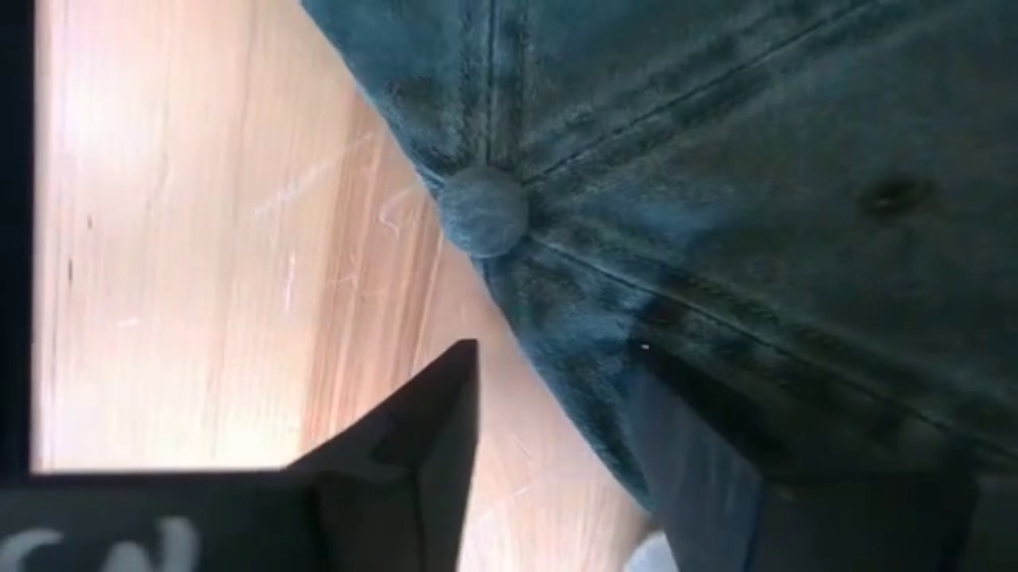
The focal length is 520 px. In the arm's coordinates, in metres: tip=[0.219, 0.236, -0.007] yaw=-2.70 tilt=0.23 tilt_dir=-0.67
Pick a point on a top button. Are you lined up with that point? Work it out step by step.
Top button: at (482, 199)
Where the gripper would land: (557, 370)
Error right in the picture ≈ -0.015 m
Error up in the picture ≈ 0.036 m
Picture right, in the arm's axes = (cos(yaw), sin(yaw)) = (cos(-2.70), sin(-2.70)) = (-0.904, -0.427)
Picture up, in the arm's axes = (-sin(yaw), cos(yaw)) = (0.427, -0.904)
Move = error right × picture right + error up × picture up = -0.015 × (-0.904, -0.427) + 0.036 × (0.427, -0.904) = (0.029, -0.026) m
Target = tip + move = (0.219, 0.236) + (0.029, -0.026) = (0.248, 0.210) m
Distance to move = √(0.029² + (-0.026)²) = 0.039 m
Lined up (within 0.02 m)? 0.039 ≥ 0.02, so no
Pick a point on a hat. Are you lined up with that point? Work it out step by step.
Hat: at (719, 167)
Where the gripper would land: (557, 370)
Error right in the picture ≈ 0.030 m
Error up in the picture ≈ 0.042 m
Picture right, in the arm's axes = (cos(yaw), sin(yaw)) = (cos(-2.70), sin(-2.70)) = (-0.904, -0.427)
Picture up, in the arm's axes = (-sin(yaw), cos(yaw)) = (0.427, -0.904)
Move = error right × picture right + error up × picture up = 0.030 × (-0.904, -0.427) + 0.042 × (0.427, -0.904) = (-0.009, -0.051) m
Target = tip + move = (0.219, 0.236) + (-0.009, -0.051) = (0.210, 0.185) m
Distance to move = √((-0.009)² + (-0.051)²) = 0.052 m
Lined up (within 0.02 m)? 0.052 ≥ 0.02, so no
